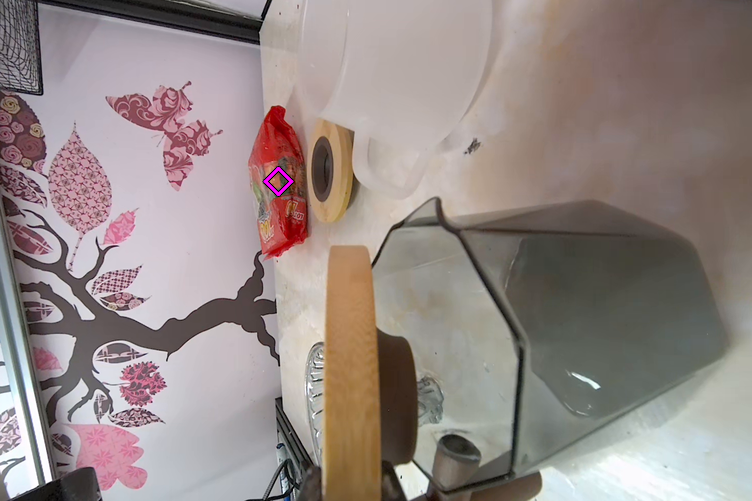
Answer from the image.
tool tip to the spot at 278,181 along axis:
16.4 inches
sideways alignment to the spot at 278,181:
left 3.6 inches
